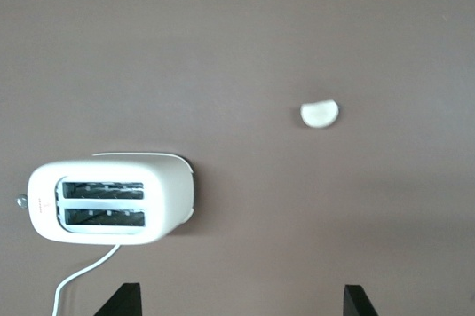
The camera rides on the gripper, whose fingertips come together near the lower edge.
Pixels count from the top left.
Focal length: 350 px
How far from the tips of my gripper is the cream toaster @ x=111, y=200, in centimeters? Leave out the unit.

44.9

